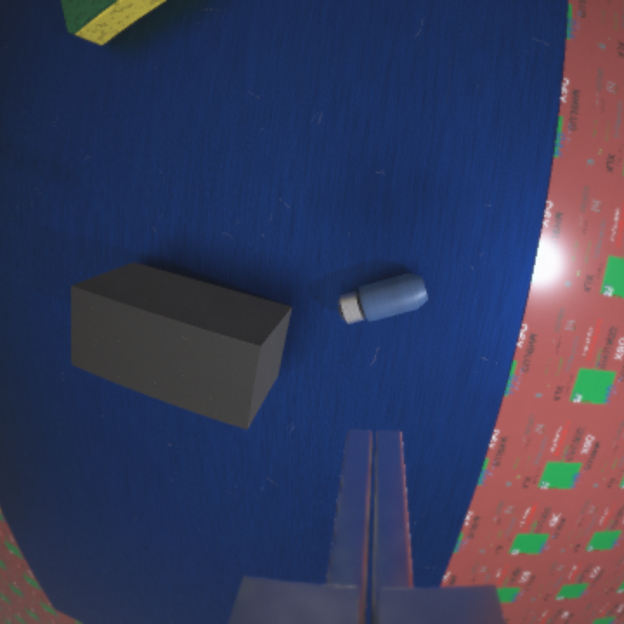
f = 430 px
How much space is there between your fingertips and the plug at pixel (383, 299)? Report lengths in centimetres. Round it. Tell me briefly.
13 cm, roughly.

Horizontally speaking, is the block at pixel (179, 340) right of the tool tip?
No

After going 6 cm forward, am I still short of the block at pixel (179, 340)?
Yes

